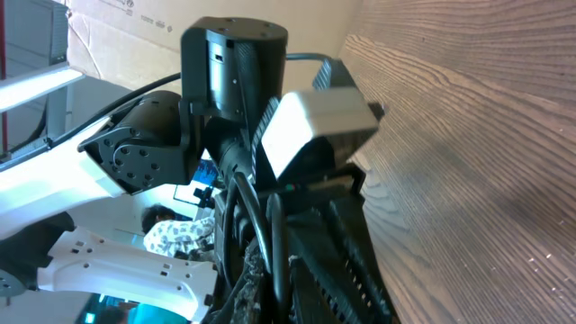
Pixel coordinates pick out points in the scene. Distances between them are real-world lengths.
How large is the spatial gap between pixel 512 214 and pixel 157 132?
271mm

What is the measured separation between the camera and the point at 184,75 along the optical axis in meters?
0.197

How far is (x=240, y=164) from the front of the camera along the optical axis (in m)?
0.203

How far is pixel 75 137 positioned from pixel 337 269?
0.827ft

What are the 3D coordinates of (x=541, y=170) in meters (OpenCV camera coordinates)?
(0.183, 0.007, 0.208)

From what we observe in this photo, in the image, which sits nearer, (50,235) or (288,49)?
(50,235)

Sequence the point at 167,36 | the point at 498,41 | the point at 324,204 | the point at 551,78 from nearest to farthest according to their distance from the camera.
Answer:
1. the point at 324,204
2. the point at 551,78
3. the point at 498,41
4. the point at 167,36

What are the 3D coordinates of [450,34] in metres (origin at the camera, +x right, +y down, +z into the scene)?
(0.202, -0.154, 0.357)

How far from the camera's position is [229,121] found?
0.754 ft

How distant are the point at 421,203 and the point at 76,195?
334 millimetres

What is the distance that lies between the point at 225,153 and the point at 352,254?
119 millimetres

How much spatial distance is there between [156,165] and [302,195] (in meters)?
0.124

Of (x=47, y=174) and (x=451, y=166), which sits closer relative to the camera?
(x=47, y=174)

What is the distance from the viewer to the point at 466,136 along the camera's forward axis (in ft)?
0.926

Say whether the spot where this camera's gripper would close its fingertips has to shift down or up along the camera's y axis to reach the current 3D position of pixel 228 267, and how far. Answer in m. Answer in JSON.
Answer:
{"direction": "down", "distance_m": 0.029}

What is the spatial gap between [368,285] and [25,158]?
308mm

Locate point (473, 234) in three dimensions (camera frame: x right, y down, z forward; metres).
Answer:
(0.156, 0.061, 0.241)

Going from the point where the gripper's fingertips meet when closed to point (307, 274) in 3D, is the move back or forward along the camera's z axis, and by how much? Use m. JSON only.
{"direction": "back", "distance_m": 0.018}

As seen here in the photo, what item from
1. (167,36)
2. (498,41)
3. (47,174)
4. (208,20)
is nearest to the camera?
(208,20)

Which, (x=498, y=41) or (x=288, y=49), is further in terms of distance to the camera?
(x=288, y=49)

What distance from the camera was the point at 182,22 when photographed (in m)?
0.746

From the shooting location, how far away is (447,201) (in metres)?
0.278

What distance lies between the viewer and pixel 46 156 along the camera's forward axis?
0.250m

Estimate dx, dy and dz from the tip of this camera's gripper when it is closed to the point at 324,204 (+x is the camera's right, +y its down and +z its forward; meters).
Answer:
(0.022, -0.010, 0.070)

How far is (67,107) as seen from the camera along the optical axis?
3.151 meters

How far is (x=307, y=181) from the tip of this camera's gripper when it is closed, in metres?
0.081

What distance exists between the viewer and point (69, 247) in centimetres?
33.9
